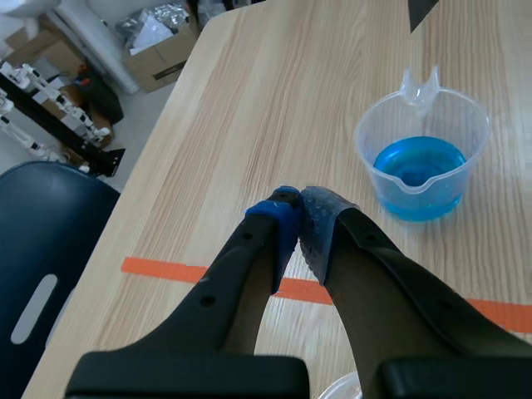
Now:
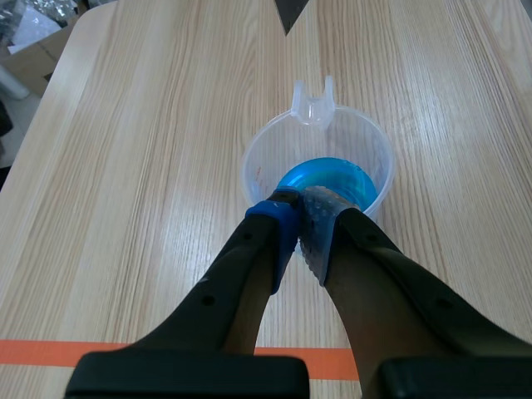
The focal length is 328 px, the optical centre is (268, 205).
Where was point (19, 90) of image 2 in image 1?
[132, 86]
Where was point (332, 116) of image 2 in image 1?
[436, 98]
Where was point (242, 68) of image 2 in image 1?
[348, 64]
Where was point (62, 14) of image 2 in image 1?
[175, 22]
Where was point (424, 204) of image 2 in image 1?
[512, 184]
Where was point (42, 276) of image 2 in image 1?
[172, 216]
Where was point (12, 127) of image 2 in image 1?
[122, 117]
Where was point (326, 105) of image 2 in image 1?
[430, 89]
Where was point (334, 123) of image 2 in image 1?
[437, 103]
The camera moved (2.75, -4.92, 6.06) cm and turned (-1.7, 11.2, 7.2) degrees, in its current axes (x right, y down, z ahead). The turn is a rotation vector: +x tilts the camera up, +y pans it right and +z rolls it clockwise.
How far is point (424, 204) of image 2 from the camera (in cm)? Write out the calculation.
Match in image 1: (512, 184)
Lens distortion: small
Corrected for the turn = (512, 184) rotated by (1.7, -11.2, -7.2) degrees = (420, 154)
Parallax in y = 154 - 204 = -50 px
Pixels from centre = 154 - 205 = -51 px
Depth = (focal length * move down - pixels from centre * move ahead) / parallax = (328 * (-4.92) - (-51) * 6.06) / (-50) = (-1613.76 - (-309.06)) / (-50) = -1304.7 / (-50) = 26.1 cm
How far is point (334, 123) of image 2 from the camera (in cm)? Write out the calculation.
Match in image 1: (437, 103)
Lens distortion: small
Corrected for the turn = (437, 103) rotated by (1.7, -11.2, -7.2) degrees = (350, 85)
Parallax in y = 85 - 123 = -38 px
Pixels from centre = 85 - 205 = -120 px
Depth = (focal length * move down - pixels from centre * move ahead) / parallax = (328 * (-4.92) - (-120) * 6.06) / (-38) = (-1613.76 - (-727.2)) / (-38) = -886.56 / (-38) = 23.3 cm
